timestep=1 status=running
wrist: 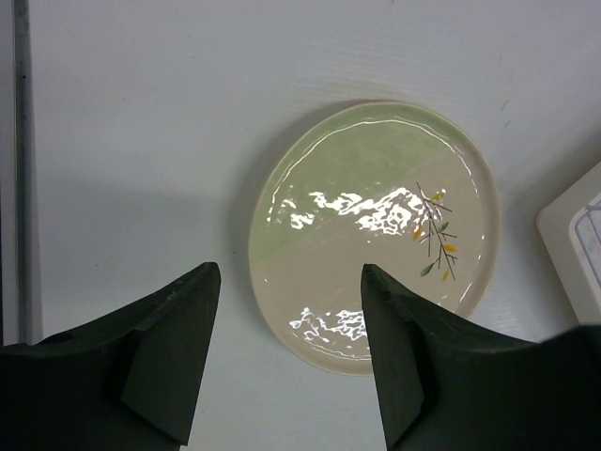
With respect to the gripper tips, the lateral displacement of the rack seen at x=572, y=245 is 22.4 centimetres right.
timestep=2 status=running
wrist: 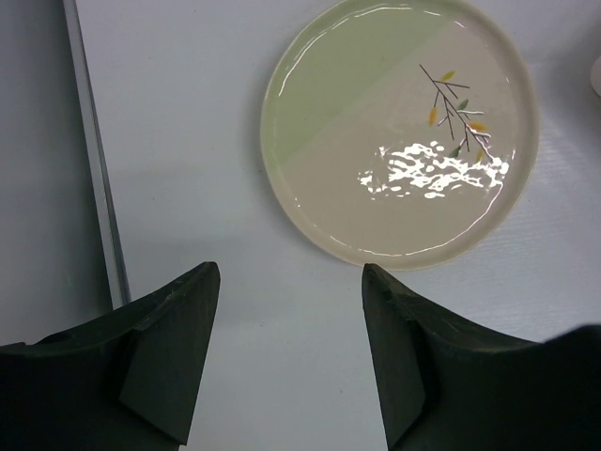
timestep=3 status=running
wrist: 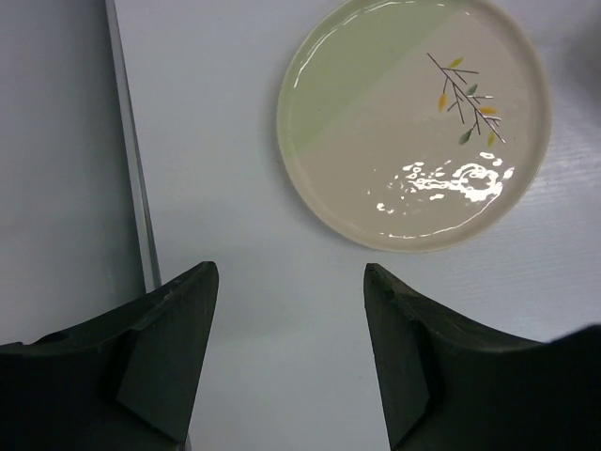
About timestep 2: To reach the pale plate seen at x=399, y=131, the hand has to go right.
